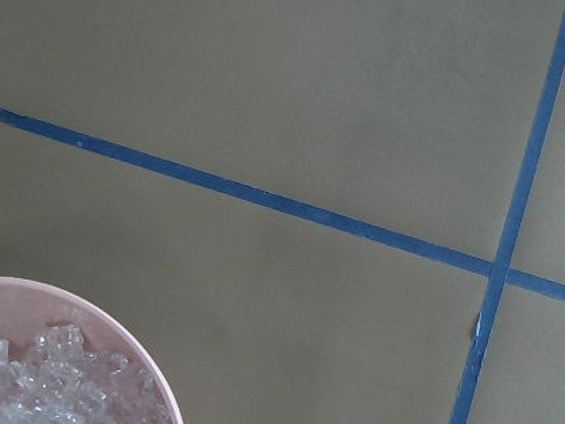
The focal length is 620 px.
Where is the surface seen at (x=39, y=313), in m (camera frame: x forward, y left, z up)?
(0.360, 0.136, -0.058)

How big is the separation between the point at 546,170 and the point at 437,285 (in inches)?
4.25

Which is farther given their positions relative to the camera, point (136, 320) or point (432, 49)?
point (432, 49)

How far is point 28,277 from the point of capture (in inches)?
16.31

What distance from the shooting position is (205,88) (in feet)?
1.426

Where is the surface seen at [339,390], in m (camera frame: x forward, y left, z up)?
(0.386, -0.035, -0.112)

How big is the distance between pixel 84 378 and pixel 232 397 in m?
0.089

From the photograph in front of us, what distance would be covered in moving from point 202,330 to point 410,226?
0.150 meters

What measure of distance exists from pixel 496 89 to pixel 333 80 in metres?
0.112

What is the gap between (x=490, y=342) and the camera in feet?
1.266

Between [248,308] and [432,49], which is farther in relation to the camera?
[432,49]

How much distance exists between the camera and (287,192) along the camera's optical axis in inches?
16.36

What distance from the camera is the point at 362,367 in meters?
0.388

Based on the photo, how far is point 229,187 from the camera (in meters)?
0.418

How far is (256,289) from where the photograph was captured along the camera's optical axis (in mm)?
403

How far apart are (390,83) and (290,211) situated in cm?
11.2

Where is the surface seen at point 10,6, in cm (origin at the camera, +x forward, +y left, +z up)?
(45.7, 18.9, 14.3)

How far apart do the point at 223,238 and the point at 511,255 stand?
0.620ft

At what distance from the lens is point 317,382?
1.271 feet

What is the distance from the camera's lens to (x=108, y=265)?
412mm

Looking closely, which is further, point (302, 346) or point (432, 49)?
point (432, 49)
